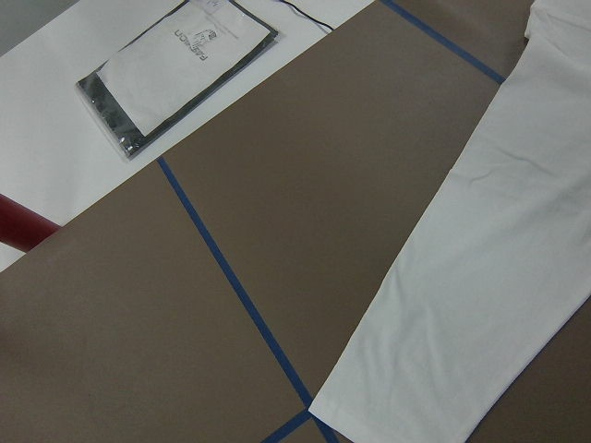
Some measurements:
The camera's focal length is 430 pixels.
Question: What is the distance between the camera and the point at (2,379)? Measure in metres.
Answer: 0.532 m

Question: What is the distance between the camera and the point at (277,260)? Measure in metres.
Answer: 0.499 m

Question: What is the distance between the camera and the point at (470,42)? Measure in metres.
Answer: 0.553 m

Question: What is the distance between the camera and the point at (453,269)? Measure in metres.
Answer: 0.442 m

Question: What is the distance between the camera and the point at (468,241)? Measure in metres.
Answer: 0.449 m

Question: What is the distance between the camera and the point at (230,309)? Measure in metres.
Answer: 0.490 m

